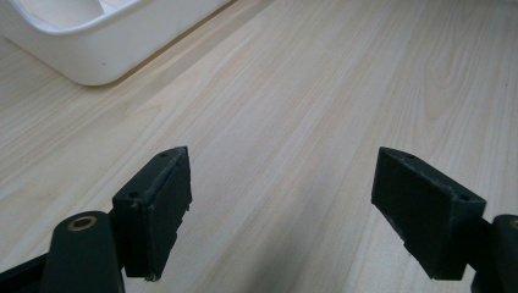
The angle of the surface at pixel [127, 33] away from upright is 9°.
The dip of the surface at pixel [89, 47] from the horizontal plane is 79°.
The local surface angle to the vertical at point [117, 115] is 90°.
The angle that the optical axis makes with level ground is 57°.
